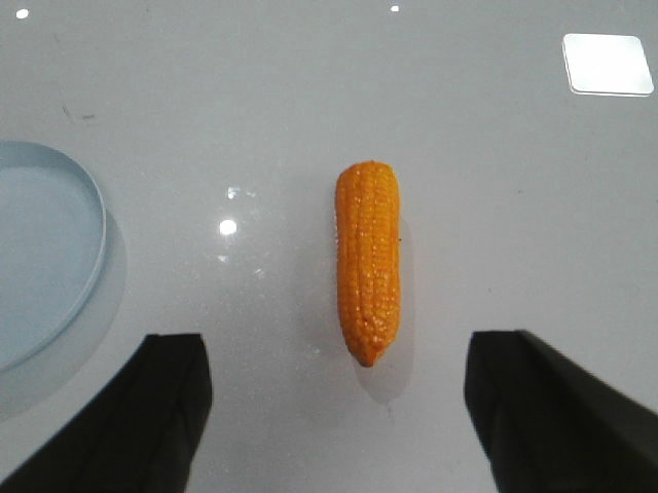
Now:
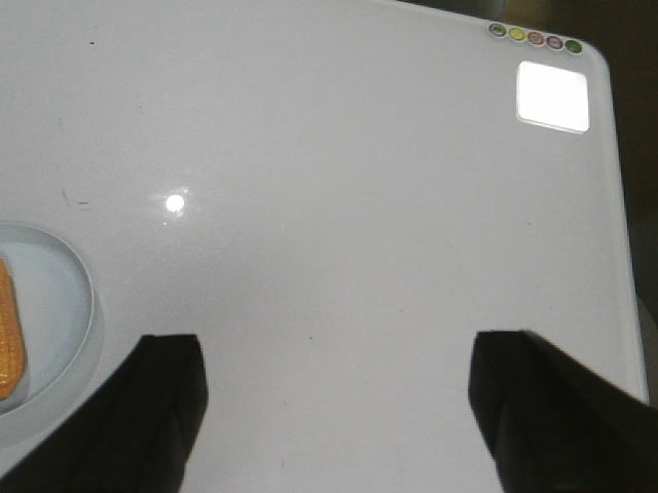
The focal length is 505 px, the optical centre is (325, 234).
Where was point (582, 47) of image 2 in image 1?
out of view
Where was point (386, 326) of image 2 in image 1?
[499, 209]
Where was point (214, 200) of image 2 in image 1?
[246, 93]
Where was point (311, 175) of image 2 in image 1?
[364, 49]
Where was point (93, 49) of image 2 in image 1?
out of view
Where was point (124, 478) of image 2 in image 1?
on the gripper
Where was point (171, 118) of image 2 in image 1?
[184, 15]
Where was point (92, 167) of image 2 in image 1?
[95, 78]
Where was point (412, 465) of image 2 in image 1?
hidden
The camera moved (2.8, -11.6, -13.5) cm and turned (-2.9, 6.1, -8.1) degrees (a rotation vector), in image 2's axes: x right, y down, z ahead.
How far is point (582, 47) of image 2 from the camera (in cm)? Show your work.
In image 1: out of view, so can't triangulate
Depth: about 73.3 cm
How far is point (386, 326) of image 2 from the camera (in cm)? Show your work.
In image 1: (499, 209)
Lens distortion: small
Corrected for the turn = (499, 209) rotated by (2.9, -6.1, 8.1) degrees = (445, 205)
Parallax in y = 205 - 326 = -121 px
Pixels from centre = 205 - 234 = -29 px
Depth = (focal length * move down - pixels from centre * move ahead) / parallax = (505 * (-11.6) - (-29) * (-13.5)) / (-121) = (-5858 - 391.5) / (-121) = -6249.5 / (-121) = 51.6 cm
